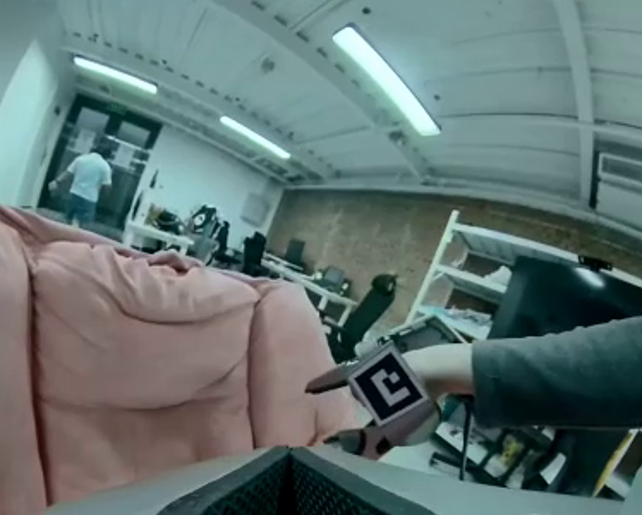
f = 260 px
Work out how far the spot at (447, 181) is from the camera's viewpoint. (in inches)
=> Approximately 131.1 in.
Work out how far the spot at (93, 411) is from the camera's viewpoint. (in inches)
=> Approximately 8.0 in.
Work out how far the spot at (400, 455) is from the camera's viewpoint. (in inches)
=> Approximately 58.7 in.
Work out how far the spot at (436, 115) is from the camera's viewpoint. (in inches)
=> Approximately 101.6 in.
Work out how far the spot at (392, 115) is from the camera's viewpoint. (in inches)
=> Approximately 116.3 in.
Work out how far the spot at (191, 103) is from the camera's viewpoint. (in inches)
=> Approximately 155.5 in.
